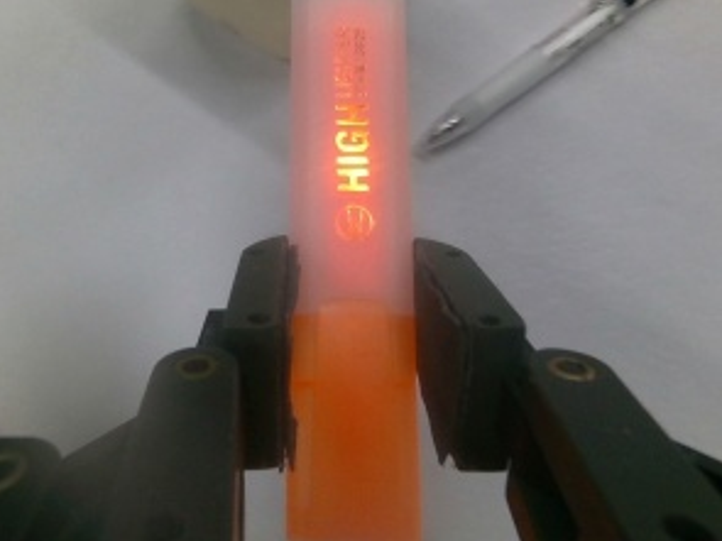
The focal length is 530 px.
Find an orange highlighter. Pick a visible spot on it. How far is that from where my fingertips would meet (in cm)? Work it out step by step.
Where the fingertips would meet: pixel (344, 290), depth ≈ 11.2 cm
Orange highlighter: pixel (351, 500), depth ≈ 7.7 cm
Ahead = object depth − fingertip depth = 7.7 − 11.2 = -3.5 cm
Right of the fingertips ≈ -0.2 cm
Down from the fingertips ≈ 2.8 cm
Straight-line distance = √(ahead² + right² + down²) = √((-3.5)² + (-0.2)² + 2.8²) = 4.5 cm
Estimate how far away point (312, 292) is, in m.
0.085
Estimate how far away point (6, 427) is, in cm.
16.3
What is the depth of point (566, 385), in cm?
6.5
